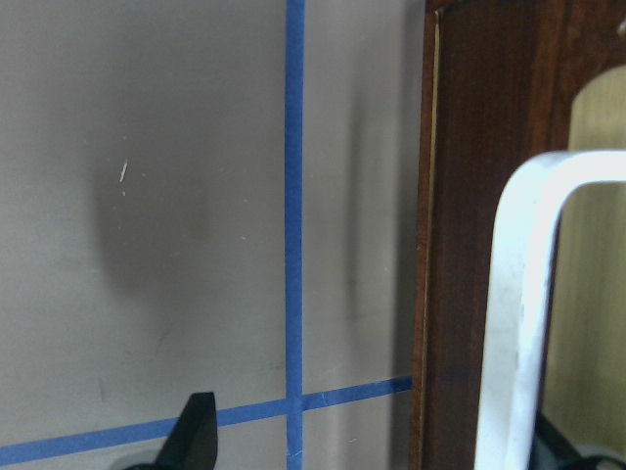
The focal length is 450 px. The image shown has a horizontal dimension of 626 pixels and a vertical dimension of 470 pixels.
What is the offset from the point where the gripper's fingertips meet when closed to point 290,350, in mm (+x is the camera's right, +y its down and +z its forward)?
(-27, 7, 99)

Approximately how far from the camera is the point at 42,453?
0.220m

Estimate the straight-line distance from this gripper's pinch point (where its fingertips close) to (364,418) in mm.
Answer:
138

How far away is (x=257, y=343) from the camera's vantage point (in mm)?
251

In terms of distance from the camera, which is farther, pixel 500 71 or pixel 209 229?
pixel 209 229

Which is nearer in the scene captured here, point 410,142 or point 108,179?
point 108,179

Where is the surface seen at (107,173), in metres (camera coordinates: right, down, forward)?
(-0.097, -0.029, 0.211)

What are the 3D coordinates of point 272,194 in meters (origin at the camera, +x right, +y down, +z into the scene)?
(-0.023, -0.023, 0.241)

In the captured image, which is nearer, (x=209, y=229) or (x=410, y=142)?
(x=209, y=229)

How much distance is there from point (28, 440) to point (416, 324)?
0.215 m

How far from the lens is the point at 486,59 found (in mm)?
212

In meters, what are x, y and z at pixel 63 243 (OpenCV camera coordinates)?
(-0.117, 0.003, 0.209)

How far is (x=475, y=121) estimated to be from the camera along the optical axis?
0.221 m

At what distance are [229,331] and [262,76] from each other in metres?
0.134

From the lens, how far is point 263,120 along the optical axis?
0.233 metres

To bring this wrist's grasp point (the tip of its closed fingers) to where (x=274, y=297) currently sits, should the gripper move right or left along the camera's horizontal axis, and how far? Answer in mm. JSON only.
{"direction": "left", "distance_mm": 35}

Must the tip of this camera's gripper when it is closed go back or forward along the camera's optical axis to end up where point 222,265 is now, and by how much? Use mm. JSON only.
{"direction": "forward", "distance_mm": 77}

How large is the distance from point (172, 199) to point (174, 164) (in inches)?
0.68

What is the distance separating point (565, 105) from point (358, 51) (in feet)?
0.374

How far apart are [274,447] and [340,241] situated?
5.00 inches

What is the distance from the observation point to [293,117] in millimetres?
239

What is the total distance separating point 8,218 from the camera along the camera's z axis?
200mm

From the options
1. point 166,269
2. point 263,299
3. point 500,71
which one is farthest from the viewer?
point 263,299

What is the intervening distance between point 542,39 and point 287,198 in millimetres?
137

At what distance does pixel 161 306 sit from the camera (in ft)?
0.753

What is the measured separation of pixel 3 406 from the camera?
8.29 inches

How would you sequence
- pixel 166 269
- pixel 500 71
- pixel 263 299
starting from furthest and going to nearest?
pixel 263 299 → pixel 166 269 → pixel 500 71
